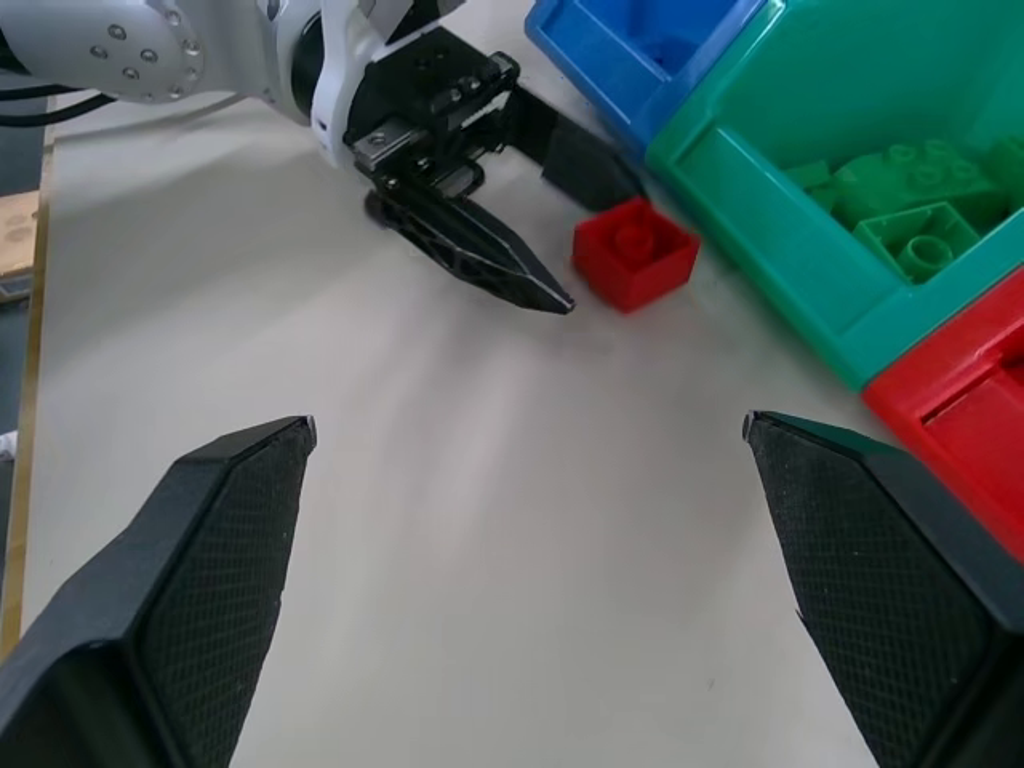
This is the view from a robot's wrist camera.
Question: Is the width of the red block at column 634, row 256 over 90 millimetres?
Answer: No

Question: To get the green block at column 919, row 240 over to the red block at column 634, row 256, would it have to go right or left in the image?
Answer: Left

